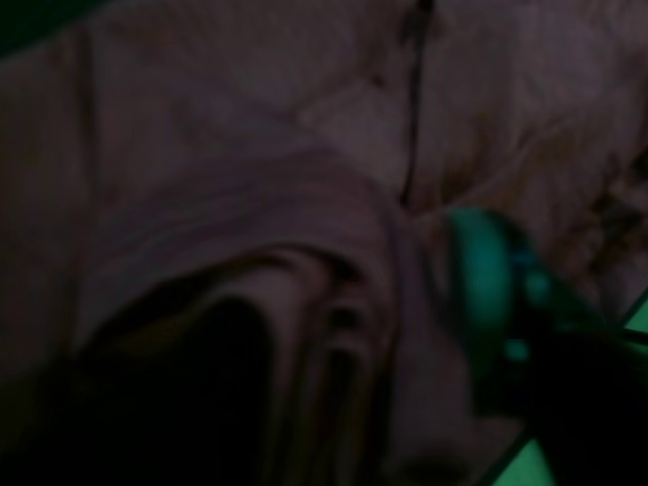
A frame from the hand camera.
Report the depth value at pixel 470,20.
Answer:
14.6 centimeters.
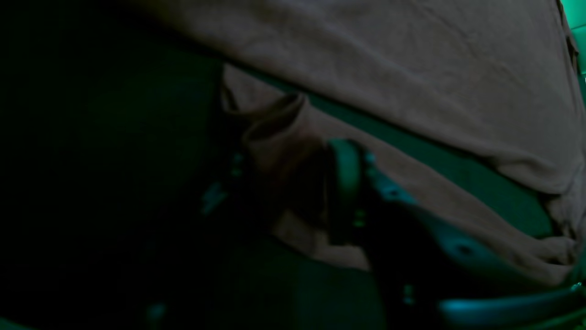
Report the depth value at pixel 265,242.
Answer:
11.1 centimeters.
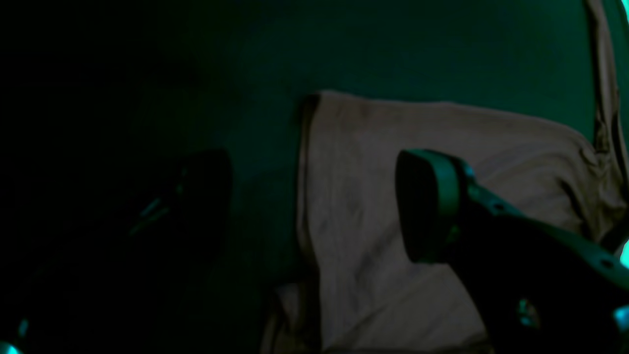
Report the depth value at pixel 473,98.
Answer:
23.2 centimeters.
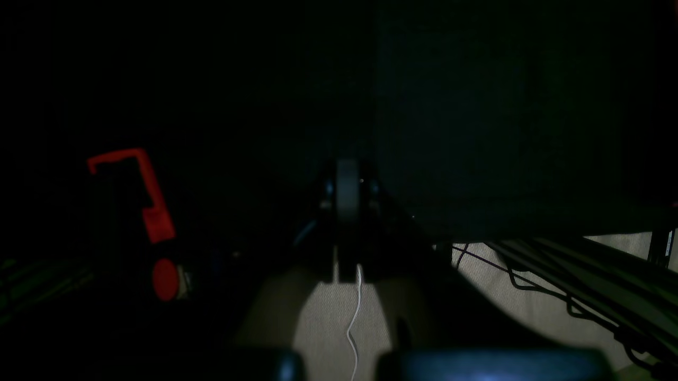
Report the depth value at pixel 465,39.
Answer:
17.0 centimeters.
